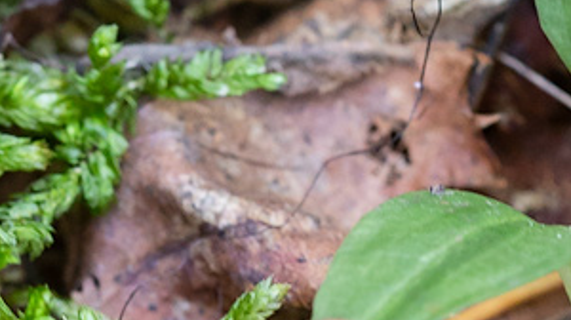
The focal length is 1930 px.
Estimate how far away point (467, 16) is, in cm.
15.6
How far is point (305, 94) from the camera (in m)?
0.149
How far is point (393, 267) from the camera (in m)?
0.110
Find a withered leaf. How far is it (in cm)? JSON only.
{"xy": [273, 187], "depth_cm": 14.2}
